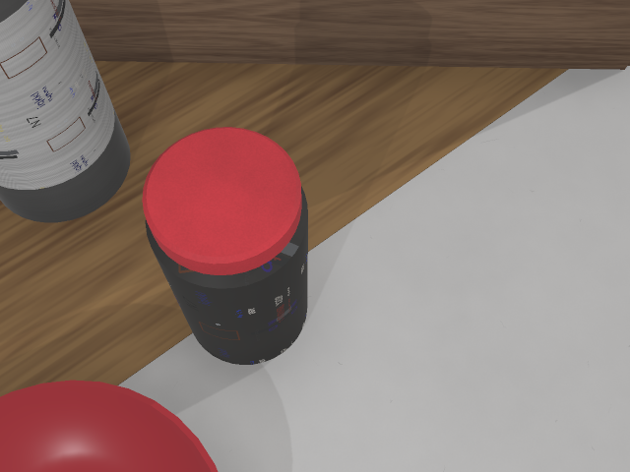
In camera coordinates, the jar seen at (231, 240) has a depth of 9.7 inches.
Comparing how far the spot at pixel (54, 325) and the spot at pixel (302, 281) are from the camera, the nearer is the spot at pixel (302, 281).
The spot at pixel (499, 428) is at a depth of 13.9 inches.
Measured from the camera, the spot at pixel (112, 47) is 17.7 inches away.
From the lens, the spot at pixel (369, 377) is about 14.3 inches away.
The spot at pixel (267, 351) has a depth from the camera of 13.6 inches.
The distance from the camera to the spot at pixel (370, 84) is 18.0 inches.
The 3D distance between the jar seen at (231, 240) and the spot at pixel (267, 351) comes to 4.6 inches.
